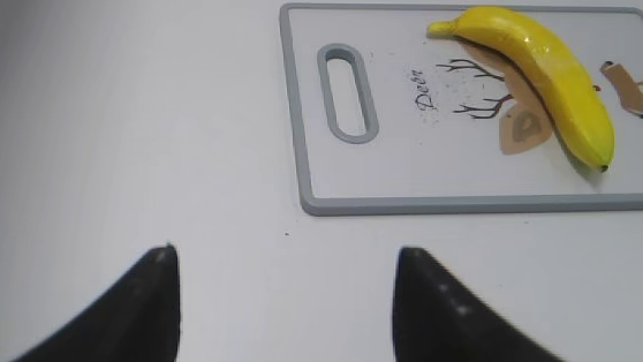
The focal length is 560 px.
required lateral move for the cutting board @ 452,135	right
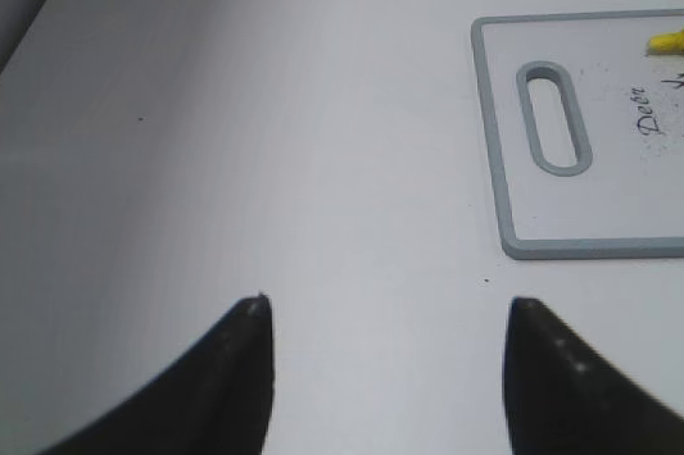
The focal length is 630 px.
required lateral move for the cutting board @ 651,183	right
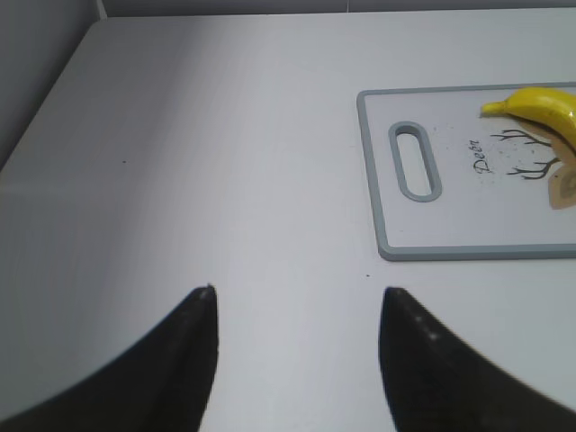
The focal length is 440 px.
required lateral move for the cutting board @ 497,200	right
